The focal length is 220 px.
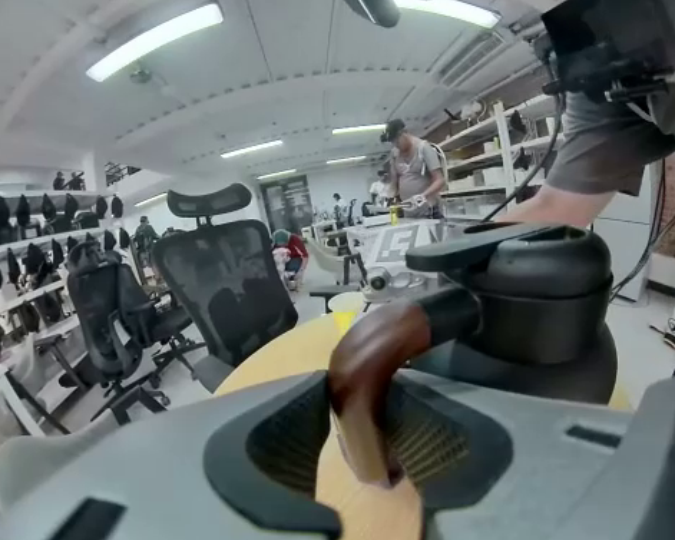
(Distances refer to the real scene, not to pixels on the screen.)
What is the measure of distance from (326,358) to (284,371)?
72 mm

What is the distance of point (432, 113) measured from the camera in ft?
12.562

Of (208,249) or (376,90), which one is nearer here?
(208,249)

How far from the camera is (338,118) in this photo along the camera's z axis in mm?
3930

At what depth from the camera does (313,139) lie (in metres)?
4.720

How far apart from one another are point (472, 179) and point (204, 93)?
4.276 metres

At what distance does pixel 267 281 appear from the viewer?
96.2cm

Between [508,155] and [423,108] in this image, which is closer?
[508,155]

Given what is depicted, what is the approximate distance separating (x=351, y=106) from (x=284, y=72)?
1.688 meters

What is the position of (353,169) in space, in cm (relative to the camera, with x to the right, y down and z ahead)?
(38.2, -258.6, 522.0)

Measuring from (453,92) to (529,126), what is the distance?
202.2 cm

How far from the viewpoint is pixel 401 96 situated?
10.446 ft

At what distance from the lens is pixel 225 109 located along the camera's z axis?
281.7 centimetres

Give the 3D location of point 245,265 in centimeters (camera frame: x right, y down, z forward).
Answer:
(-39.5, -1.8, 89.9)

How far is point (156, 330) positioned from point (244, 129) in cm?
402.4

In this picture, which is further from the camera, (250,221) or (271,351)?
(250,221)

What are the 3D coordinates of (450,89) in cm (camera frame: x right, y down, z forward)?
(193.4, -318.6, 279.4)

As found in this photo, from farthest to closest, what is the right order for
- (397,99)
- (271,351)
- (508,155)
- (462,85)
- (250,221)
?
(397,99), (462,85), (508,155), (250,221), (271,351)

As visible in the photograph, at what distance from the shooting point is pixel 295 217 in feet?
17.578

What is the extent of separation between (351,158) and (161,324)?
205.56 inches

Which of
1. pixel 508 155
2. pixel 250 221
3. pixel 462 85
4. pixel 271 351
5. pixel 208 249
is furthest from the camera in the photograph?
pixel 462 85

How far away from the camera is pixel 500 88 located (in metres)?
2.219

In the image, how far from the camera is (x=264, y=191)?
5.201 metres
